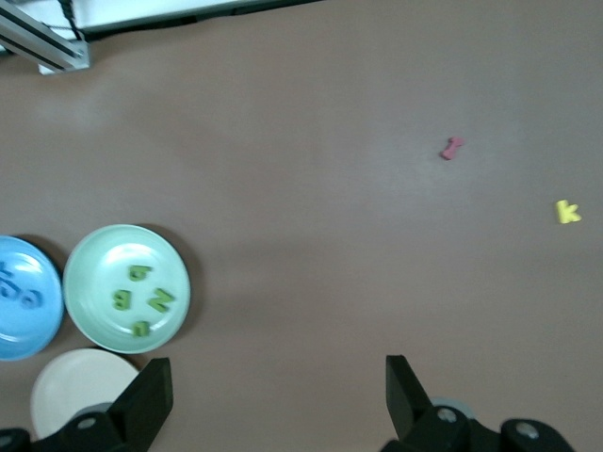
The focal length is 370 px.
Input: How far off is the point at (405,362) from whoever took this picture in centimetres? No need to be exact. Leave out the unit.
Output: 13
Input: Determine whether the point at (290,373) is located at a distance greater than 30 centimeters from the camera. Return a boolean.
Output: true
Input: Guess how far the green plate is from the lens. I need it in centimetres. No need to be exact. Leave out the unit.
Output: 57
